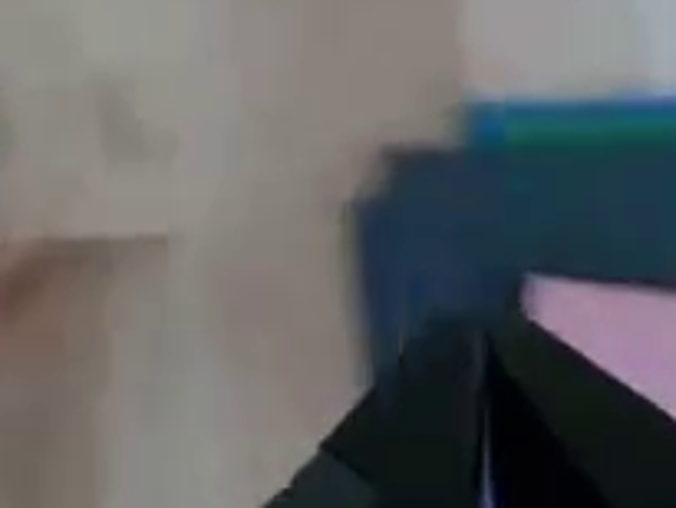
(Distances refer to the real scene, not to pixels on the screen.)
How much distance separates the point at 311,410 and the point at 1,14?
0.090 m

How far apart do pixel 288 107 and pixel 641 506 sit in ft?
0.467

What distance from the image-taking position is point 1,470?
19.2 centimetres

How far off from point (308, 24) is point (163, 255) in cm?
5.0

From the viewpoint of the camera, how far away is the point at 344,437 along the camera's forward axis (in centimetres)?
7.6

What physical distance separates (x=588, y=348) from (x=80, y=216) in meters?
0.102

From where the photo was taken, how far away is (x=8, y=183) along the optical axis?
0.189 metres

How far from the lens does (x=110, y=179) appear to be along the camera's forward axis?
0.632ft

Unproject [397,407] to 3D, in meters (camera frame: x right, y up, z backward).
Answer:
(0.005, -0.011, -0.081)

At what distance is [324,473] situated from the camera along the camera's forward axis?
0.071 metres

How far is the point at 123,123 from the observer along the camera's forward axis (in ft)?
0.632

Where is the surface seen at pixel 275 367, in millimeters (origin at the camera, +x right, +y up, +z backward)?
(-11, -21, -202)

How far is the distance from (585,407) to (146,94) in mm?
130

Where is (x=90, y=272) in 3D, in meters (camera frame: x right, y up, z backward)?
(-0.043, -0.003, -0.193)

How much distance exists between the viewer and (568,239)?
0.212 metres

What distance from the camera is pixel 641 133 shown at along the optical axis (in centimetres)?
21.5

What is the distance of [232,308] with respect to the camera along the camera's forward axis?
0.654 ft
